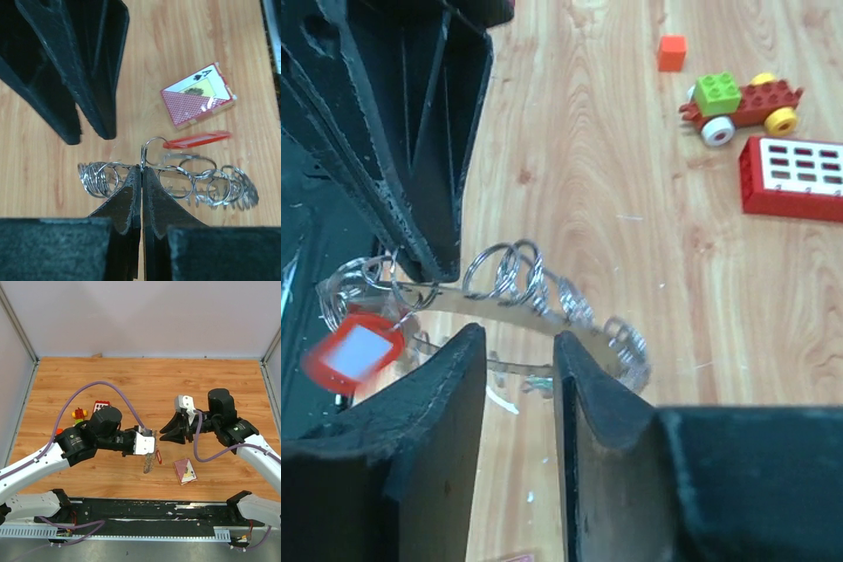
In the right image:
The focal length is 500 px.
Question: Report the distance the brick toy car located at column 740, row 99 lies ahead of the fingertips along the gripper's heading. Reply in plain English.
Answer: Looks like 33.5 cm.

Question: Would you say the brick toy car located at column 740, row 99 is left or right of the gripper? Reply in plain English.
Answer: Right, I think.

